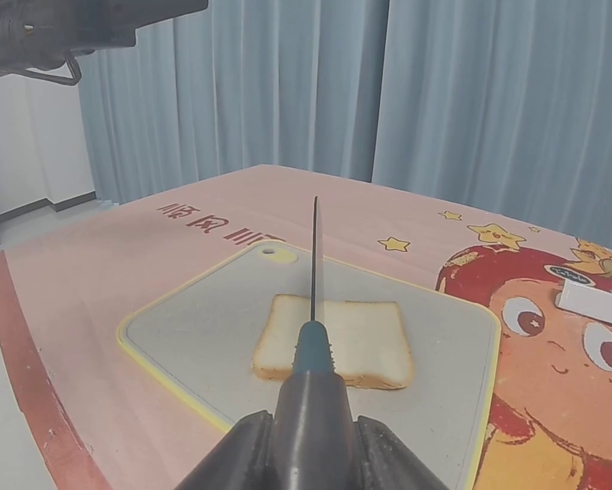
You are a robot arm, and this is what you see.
Q1. Depth to point x=70, y=395, please. Answer in a sentence.
A1. It's 159 millimetres away.

Q2. how far away is point x=66, y=199 from the camera in this shot
Answer in a sentence.
A2. The camera is 2698 millimetres from point x=66, y=199.

Q3. What is the true 3D distance from point x=447, y=457 to point x=457, y=320? Answer in a sentence.
A3. They're about 119 millimetres apart.

Q4. is the camera less than 2000 millimetres away from point x=350, y=125
A4. yes

Q5. What is the depth value of point x=447, y=457? Answer in a sentence.
A5. It's roughly 131 millimetres from the lens.

Q6. From where this photo was taken, how far away is point x=47, y=304? Answer in a sentence.
A6. Point x=47, y=304 sits about 239 millimetres away.

